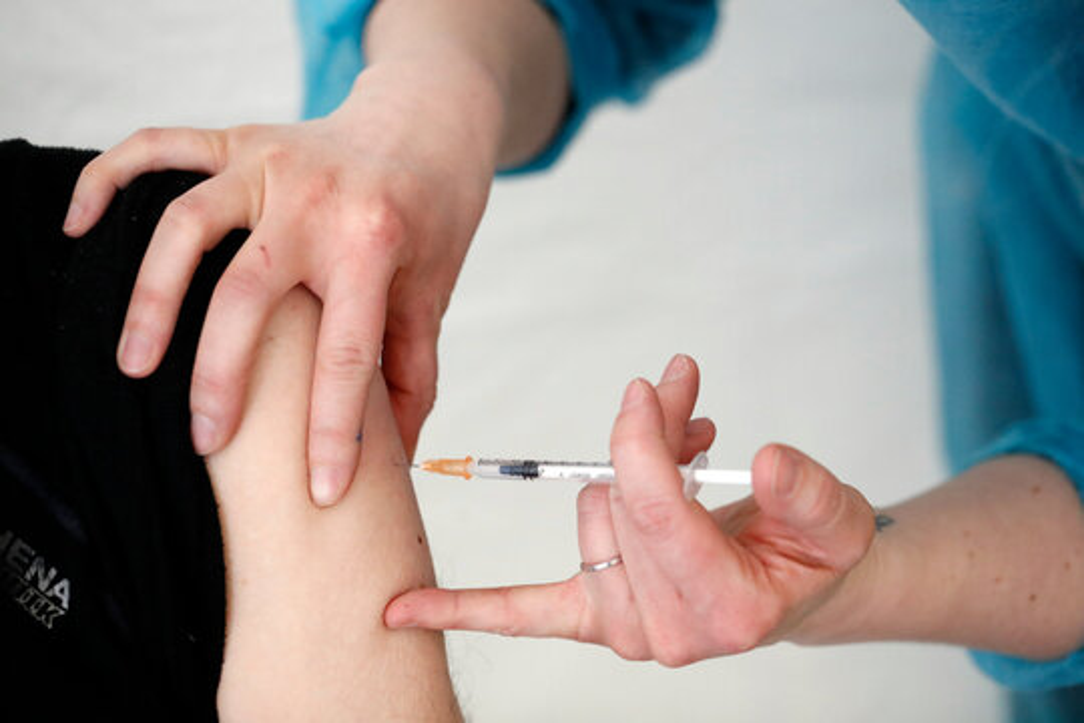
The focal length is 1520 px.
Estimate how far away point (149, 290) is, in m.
0.483
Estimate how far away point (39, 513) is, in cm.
47.5
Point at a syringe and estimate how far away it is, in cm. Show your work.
Pixel: (579, 470)
Edges: (414, 466), (751, 478)
Size in pixels = √((751 − 414)² + (478 − 466)²) = 337 px
Actual size ≈ 11.8 cm
Distance = focal length × actual size / size in pixels = 1520 × 11.8 / 337 = 53.2 cm
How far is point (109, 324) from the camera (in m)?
0.485
